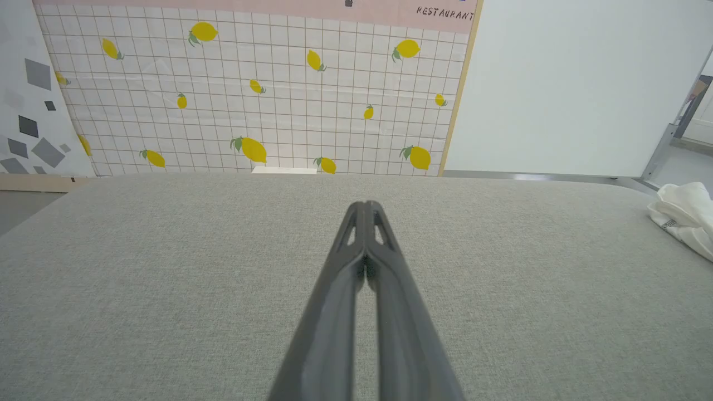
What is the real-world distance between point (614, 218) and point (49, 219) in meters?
0.806

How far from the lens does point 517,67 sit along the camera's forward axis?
40.06 inches

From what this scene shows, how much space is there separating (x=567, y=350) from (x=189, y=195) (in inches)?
18.69

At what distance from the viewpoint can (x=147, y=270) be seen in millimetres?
271

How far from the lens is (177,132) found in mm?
919

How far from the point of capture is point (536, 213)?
0.402 m

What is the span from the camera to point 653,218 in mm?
415

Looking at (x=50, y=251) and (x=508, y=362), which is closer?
(x=508, y=362)

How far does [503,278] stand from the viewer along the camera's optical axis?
285 millimetres

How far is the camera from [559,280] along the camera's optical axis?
28.7 cm

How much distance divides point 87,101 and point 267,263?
3.314 ft

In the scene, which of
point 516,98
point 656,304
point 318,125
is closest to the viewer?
point 656,304

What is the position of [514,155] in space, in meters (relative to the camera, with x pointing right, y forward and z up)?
(0.712, 1.205, 0.159)

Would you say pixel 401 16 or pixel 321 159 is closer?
pixel 401 16

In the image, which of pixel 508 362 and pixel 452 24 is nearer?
pixel 508 362

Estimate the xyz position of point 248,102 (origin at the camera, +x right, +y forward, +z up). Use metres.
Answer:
(-0.338, 0.883, 0.287)

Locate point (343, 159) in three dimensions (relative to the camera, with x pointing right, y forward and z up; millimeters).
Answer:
(-38, 1004, 117)

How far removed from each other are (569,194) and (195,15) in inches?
39.64

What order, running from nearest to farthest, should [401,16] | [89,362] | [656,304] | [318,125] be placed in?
[89,362] → [656,304] → [401,16] → [318,125]

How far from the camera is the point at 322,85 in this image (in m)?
0.872

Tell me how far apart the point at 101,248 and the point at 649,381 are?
0.536 m

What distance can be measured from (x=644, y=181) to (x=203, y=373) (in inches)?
75.08

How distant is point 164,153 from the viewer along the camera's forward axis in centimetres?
95.3
